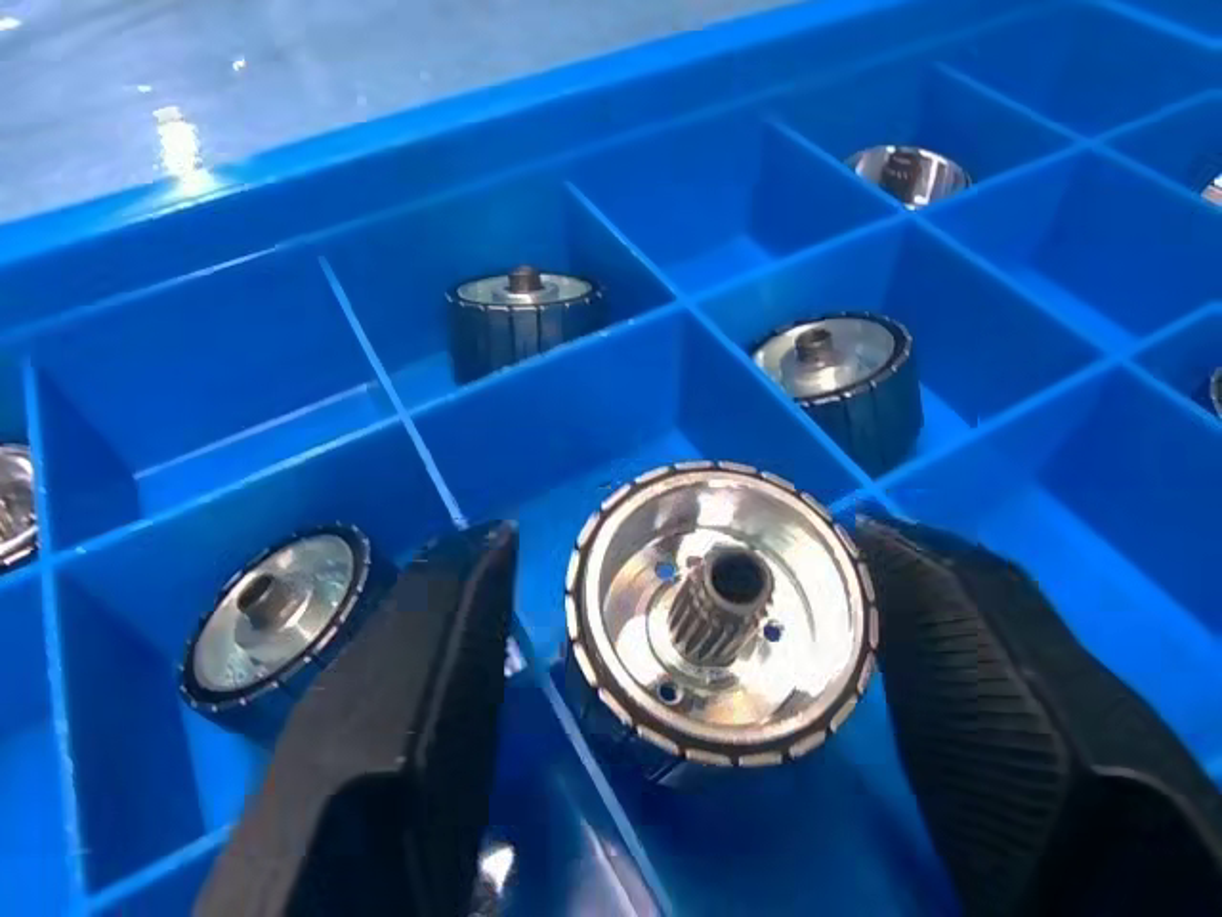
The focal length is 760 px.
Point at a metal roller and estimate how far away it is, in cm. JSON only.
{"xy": [718, 597], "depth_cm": 8.8}
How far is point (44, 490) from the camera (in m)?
0.117
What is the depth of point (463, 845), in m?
0.073
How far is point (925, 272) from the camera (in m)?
0.164
